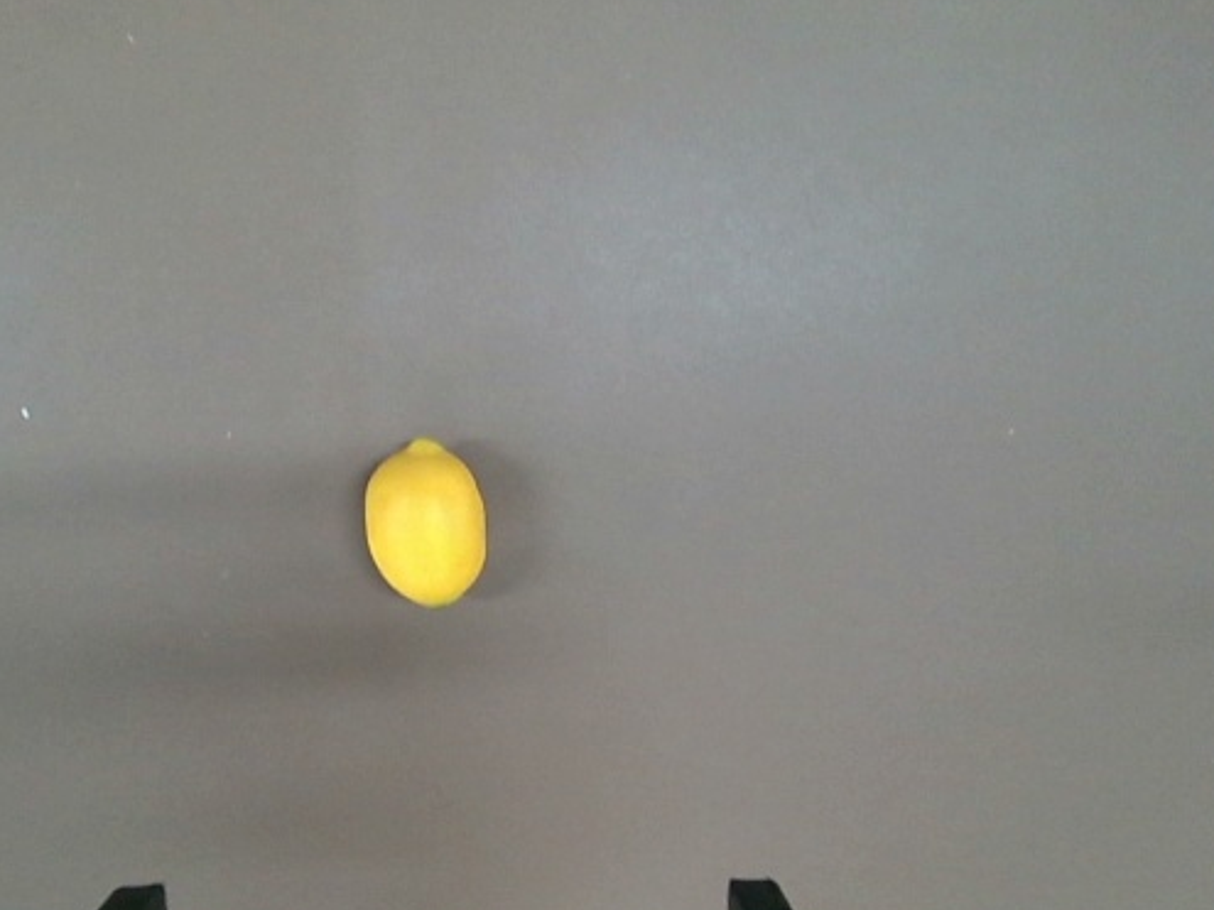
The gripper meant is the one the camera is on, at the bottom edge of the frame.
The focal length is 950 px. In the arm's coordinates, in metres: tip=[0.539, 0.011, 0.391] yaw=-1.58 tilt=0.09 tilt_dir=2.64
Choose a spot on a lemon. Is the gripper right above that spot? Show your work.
Lemon: pixel (420, 499)
Where the gripper would land: (514, 524)
Offset right in the picture ≈ -0.046 m
Offset up in the picture ≈ 0.024 m
Picture right, in the arm's axes = (cos(yaw), sin(yaw)) = (cos(-1.58), sin(-1.58)) = (-0.009, -1.000)
Picture up, in the arm's axes = (-sin(yaw), cos(yaw)) = (1.000, -0.009)
Move = offset right · picture right + offset up · picture up = -0.046 · (-0.009, -1.000) + 0.024 · (1.000, -0.009) = (0.024, 0.046) m
Goal = tip + move = (0.539, 0.011) + (0.024, 0.046) = (0.563, 0.057) m
Length of the move = √(0.024² + 0.046²) = 0.052 m
Lined up (within 0.02 m)? 0.052 ≥ 0.02, so no
